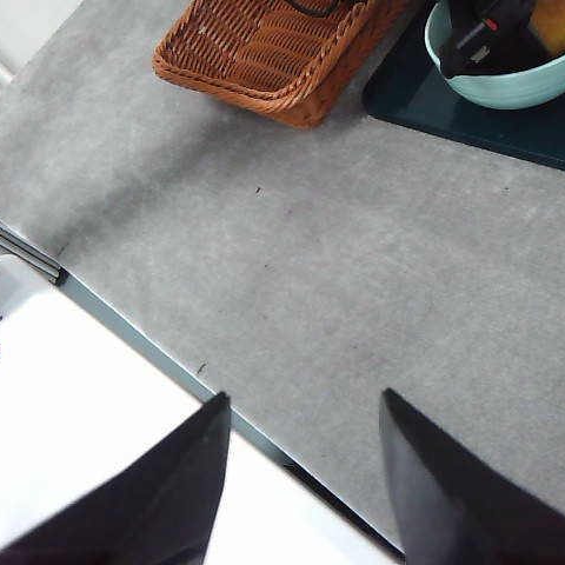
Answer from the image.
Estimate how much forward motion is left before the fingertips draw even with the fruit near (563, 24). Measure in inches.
10.5 inches

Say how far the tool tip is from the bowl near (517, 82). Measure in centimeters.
27.4 centimeters

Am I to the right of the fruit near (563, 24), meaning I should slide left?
Nope

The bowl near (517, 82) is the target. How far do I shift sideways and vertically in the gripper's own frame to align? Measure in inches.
5.0 inches to the right, then 2.6 inches up

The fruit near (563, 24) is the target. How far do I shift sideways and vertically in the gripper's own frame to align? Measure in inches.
6.4 inches to the right, then 4.0 inches up

